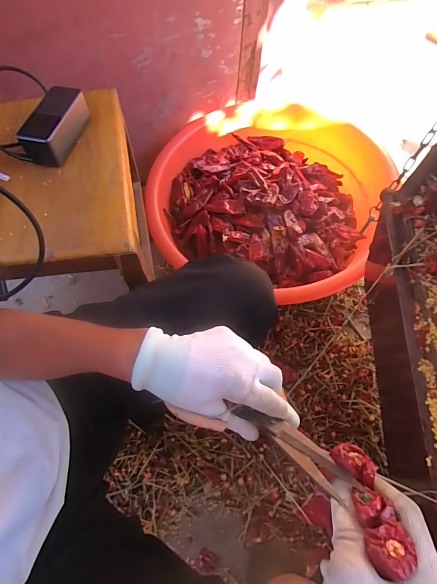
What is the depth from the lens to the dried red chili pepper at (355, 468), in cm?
25.0
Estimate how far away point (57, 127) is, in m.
0.470
